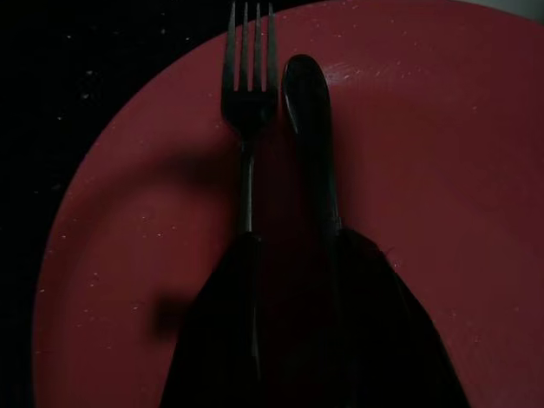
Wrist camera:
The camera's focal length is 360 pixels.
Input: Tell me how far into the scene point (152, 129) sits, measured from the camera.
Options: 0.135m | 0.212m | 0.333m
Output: 0.135m
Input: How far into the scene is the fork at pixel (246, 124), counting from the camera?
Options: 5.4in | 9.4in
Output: 5.4in
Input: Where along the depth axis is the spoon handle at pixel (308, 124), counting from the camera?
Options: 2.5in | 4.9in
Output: 4.9in
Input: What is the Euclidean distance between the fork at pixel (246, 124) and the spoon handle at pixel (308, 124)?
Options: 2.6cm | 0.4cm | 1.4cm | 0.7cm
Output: 2.6cm
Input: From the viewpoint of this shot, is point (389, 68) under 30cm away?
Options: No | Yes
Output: Yes
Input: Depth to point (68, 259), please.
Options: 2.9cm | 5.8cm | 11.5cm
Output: 11.5cm
